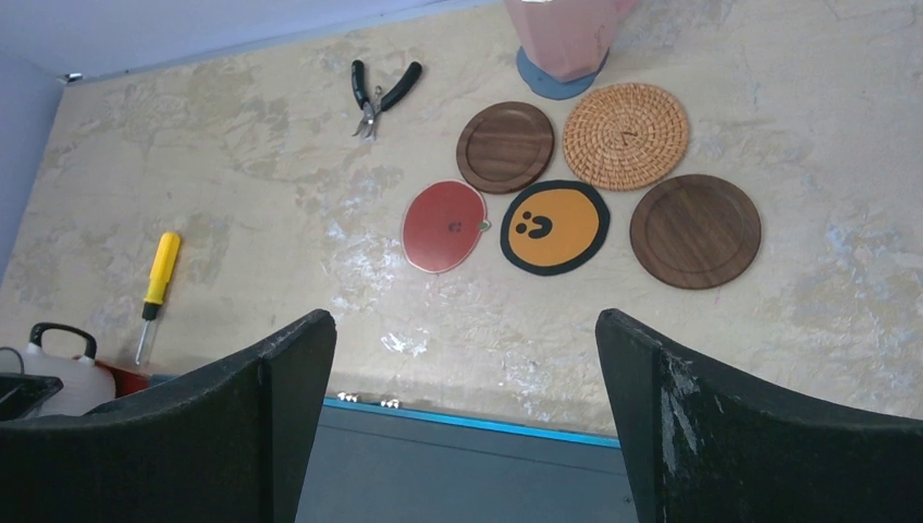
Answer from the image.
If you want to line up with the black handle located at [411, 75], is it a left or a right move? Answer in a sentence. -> In this image, the black handle located at [411, 75] sits on the gripper's left.
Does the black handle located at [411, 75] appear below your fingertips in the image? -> No.
